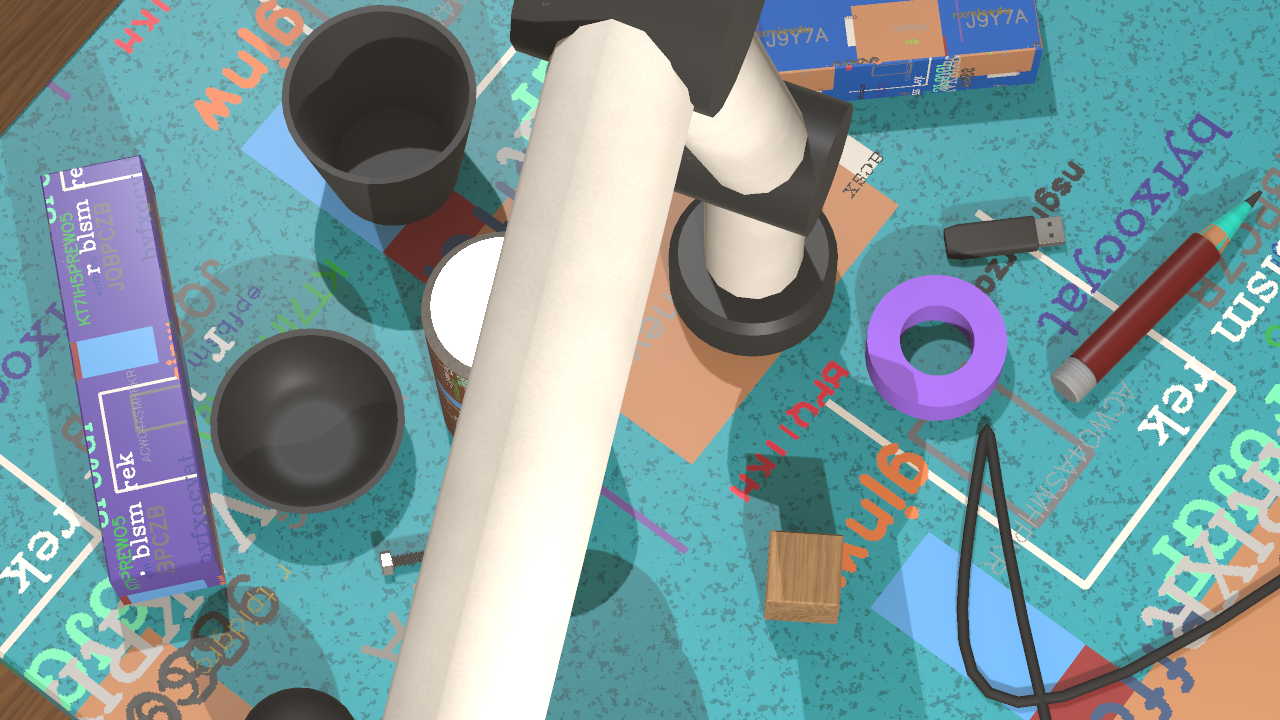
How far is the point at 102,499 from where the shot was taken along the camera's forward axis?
54.74 inches

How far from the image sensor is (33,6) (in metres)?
2.274

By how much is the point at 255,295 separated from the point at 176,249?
42 mm

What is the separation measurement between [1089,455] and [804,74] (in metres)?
0.206

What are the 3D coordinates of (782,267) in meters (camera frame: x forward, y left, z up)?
(1.393, -0.059, 0.039)

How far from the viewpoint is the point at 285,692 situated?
136.1cm

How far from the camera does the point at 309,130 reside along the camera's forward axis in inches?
56.48

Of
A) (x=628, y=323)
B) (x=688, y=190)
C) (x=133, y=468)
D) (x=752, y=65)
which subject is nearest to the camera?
(x=628, y=323)

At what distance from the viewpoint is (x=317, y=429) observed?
4.710 ft

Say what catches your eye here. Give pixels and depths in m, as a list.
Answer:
- marker (1147, 305): 1.435 m
- bolt (398, 560): 1.413 m

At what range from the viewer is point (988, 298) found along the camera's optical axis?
1.434m

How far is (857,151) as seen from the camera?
147.8 cm

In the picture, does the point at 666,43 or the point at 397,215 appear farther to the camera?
the point at 397,215

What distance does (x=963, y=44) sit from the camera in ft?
4.767

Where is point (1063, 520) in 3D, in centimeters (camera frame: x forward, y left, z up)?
(142.1, -18.0, -6.8)

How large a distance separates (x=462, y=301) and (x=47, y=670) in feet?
0.817

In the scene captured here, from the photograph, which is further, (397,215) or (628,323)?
(397,215)

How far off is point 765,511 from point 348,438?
0.182m
